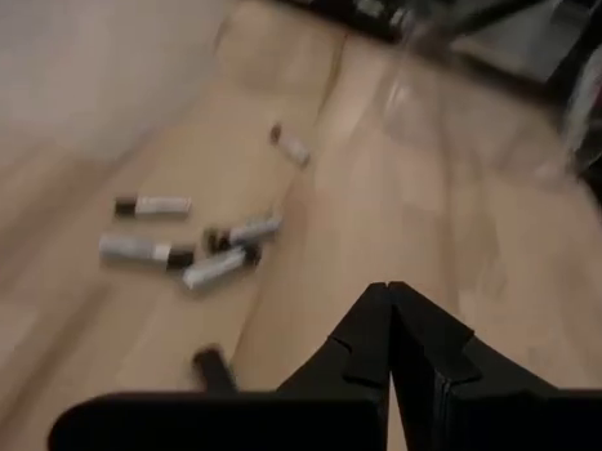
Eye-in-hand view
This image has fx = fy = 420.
### Checking: how far is pixel (343, 211) from my camera right now (mm)?
325 mm

### How far does pixel (129, 291) lie from the point of view of this shot (mm)?
234 mm

### Depth of pixel (209, 248) from the viewer (mm)?
262 mm

### Estimate the distance that separates pixel (524, 178) and pixel (129, 291). Answer in mm.
412 mm

### What's nearer the camera in this picture, pixel (370, 338) or pixel (530, 160)?
Pixel (370, 338)

### Need depth of pixel (524, 178) from the camera. Answer in mm.
445 mm

### Let me know the depth of pixel (398, 302). Answer in mm.
90 mm

